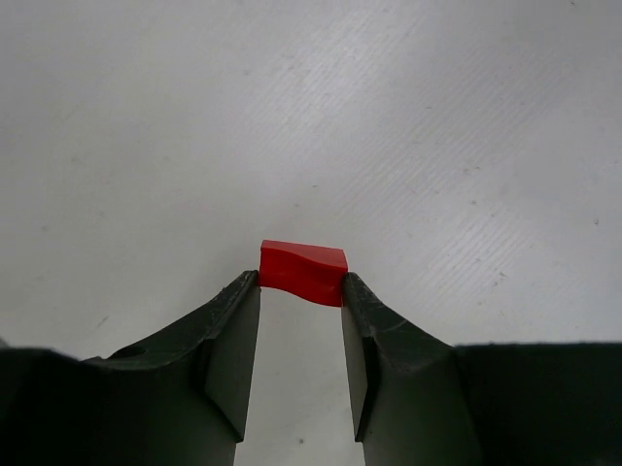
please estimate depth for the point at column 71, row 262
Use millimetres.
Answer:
Approx. 225 millimetres.
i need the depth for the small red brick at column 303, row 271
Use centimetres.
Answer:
Approx. 13.6 centimetres.
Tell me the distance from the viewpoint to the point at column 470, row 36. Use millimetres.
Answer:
Approx. 214 millimetres.
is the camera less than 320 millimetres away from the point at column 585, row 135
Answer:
Yep.
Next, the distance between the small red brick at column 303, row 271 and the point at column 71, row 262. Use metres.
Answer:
Approx. 0.166 metres.
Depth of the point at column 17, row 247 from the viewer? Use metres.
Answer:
Approx. 0.221 metres.
